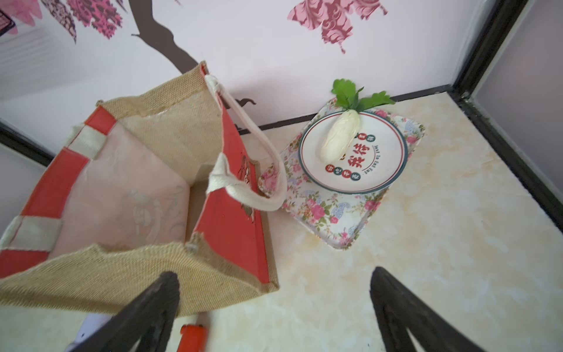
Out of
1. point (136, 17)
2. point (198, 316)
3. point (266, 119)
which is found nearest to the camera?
point (198, 316)

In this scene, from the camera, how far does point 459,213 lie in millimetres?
311

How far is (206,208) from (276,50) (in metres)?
0.39

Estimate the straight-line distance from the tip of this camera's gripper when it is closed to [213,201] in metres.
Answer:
0.09

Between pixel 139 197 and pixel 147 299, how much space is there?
1.125ft

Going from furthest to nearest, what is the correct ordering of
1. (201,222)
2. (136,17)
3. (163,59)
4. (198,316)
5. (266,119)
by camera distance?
(266,119) > (163,59) > (136,17) > (198,316) > (201,222)

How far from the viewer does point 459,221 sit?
1.001ft

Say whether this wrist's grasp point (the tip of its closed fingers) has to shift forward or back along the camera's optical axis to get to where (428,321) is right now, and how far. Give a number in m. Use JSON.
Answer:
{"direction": "back", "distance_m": 0.033}

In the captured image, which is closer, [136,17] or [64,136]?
[136,17]

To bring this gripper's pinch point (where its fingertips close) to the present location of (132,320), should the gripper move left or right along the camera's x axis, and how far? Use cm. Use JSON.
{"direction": "left", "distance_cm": 4.9}

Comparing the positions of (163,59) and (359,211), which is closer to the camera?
(359,211)

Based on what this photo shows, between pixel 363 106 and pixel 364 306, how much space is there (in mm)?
356

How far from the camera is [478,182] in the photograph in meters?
0.33

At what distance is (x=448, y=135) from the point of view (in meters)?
0.39

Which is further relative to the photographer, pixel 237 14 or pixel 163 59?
pixel 163 59

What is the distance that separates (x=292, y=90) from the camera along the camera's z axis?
0.50 m

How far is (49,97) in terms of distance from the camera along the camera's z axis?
0.49 meters

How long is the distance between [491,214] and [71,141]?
2.031 feet

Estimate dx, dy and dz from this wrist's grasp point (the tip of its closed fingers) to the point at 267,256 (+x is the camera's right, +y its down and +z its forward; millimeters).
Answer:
(-12, 90, 248)

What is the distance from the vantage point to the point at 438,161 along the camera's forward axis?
36.5 centimetres

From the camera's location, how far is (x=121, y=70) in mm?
452

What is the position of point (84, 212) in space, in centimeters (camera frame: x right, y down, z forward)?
(-26.2, 5.6, 27.2)

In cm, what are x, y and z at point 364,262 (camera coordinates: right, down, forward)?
(14.0, 13.5, 30.7)

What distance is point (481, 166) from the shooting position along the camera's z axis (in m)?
0.34

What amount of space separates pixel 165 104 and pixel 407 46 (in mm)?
506

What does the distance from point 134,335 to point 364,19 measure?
1.722ft

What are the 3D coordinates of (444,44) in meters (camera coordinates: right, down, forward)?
(0.379, -0.258, 0.437)
